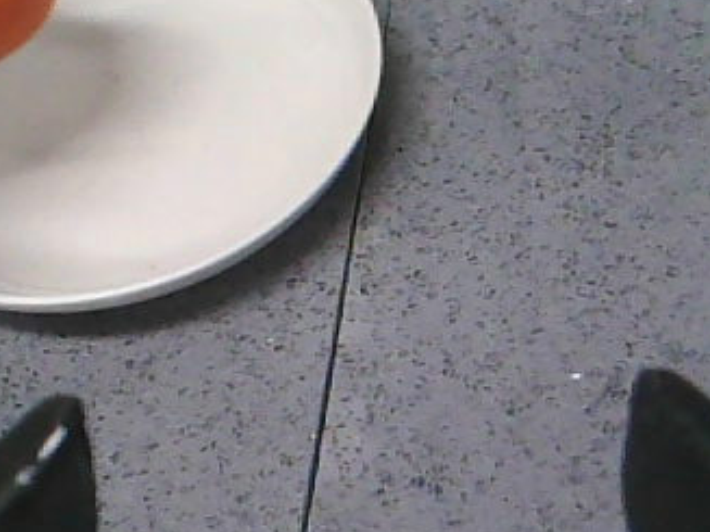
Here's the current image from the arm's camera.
Would you say the plate at (189, 98) is left or right of the gripper?

Left

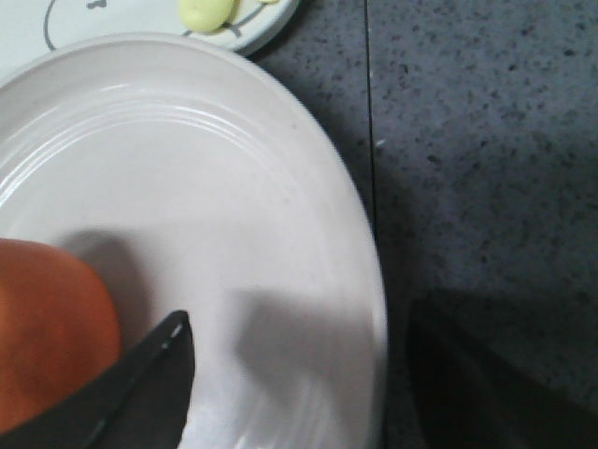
Would you say the orange is left or right of the gripper?

Left

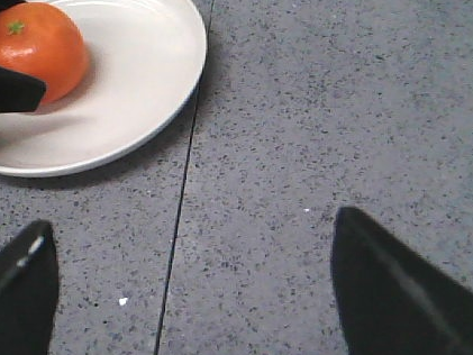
Would you say the orange at (32, 38) is left or right of the gripper?

Left

